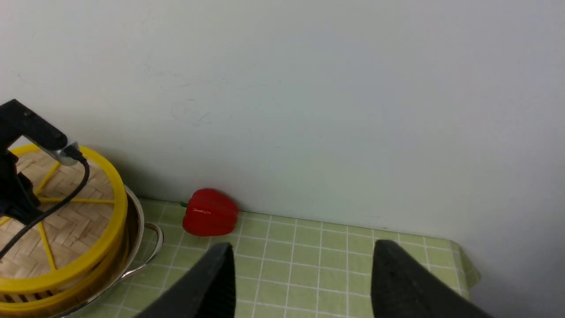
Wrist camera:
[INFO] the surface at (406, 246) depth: 28 inches
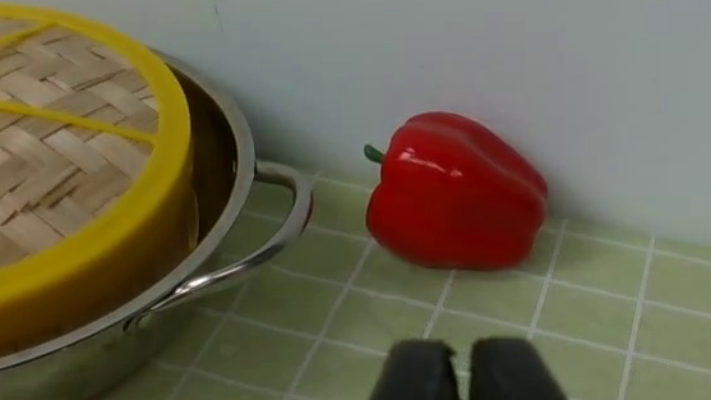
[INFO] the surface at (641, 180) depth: 24 inches
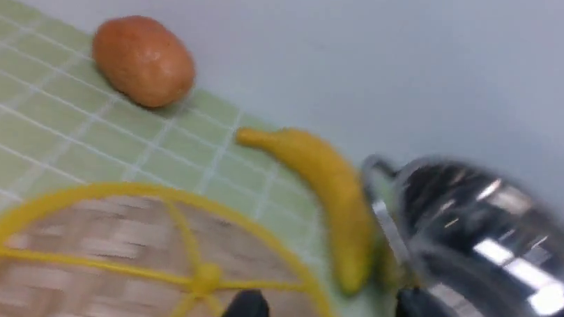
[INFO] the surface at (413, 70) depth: 22 inches
